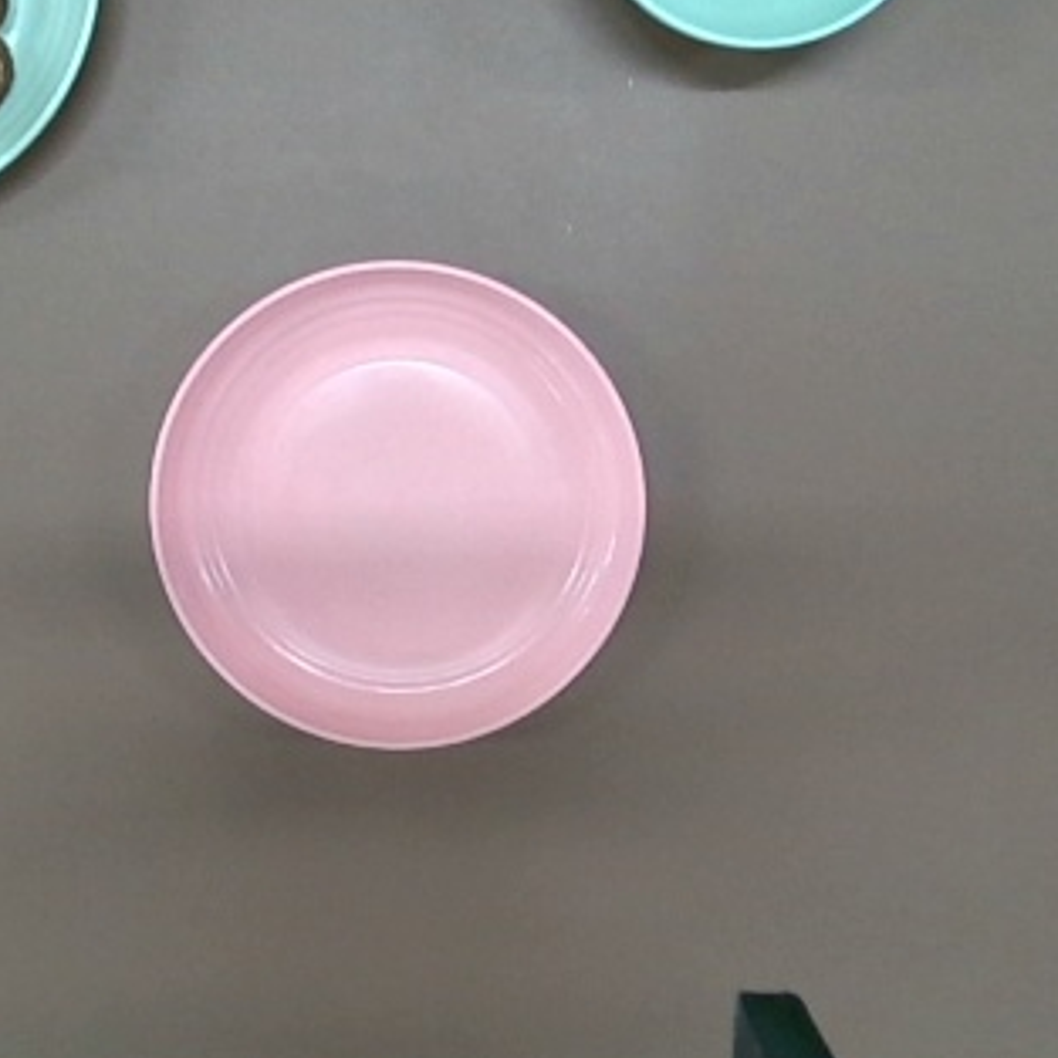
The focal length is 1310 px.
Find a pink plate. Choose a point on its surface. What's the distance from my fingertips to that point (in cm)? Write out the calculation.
Where the fingertips would meet: at (350, 1023), depth ≈ 16.4 cm
Pink plate: at (400, 501), depth ≈ 54.3 cm
Ahead = object depth - fingertip depth = 54.3 - 16.4 = 37.9 cm
Right of the fingertips ≈ -0.3 cm
Down from the fingertips ≈ -7.3 cm
Distance = √(ahead² + right² + down²) = √(37.9² + (-0.3)² + (-7.3)²) = 38.6 cm
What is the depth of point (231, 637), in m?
0.538
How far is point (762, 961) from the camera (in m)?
0.580
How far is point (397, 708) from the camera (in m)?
0.546
